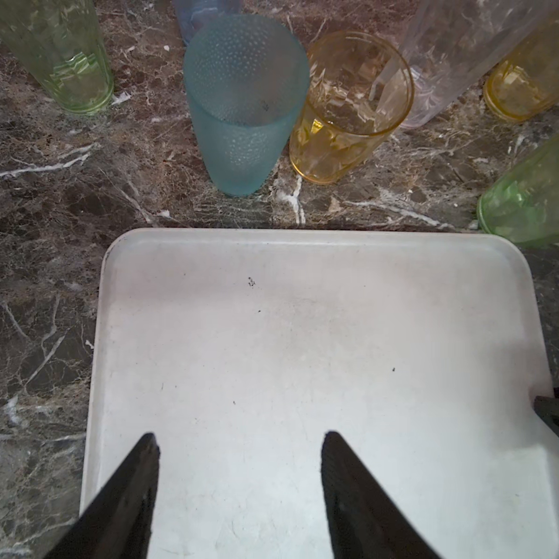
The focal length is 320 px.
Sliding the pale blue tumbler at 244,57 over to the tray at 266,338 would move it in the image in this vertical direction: down.
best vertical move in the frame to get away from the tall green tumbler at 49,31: down
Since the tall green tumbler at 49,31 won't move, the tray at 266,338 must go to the left in the image to meet it.
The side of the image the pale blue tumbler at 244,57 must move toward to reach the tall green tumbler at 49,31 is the left.
